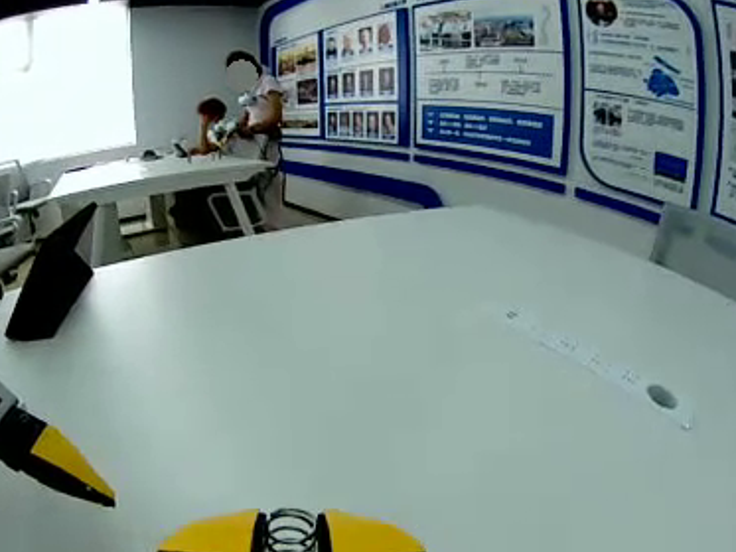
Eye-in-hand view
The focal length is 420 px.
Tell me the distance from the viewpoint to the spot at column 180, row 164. 7 ft
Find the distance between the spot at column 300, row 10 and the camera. 12 ft
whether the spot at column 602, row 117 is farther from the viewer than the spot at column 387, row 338 Yes
